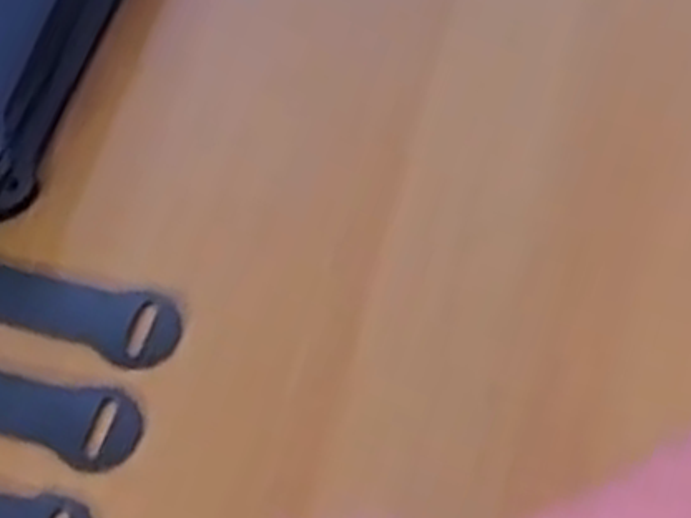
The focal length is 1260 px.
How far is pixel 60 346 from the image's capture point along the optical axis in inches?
16.78

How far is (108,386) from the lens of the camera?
419 millimetres

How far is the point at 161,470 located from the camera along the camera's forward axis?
1.344ft

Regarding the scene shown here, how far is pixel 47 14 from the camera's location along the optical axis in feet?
1.463

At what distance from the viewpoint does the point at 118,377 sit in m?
0.421

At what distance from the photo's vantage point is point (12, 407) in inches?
16.49
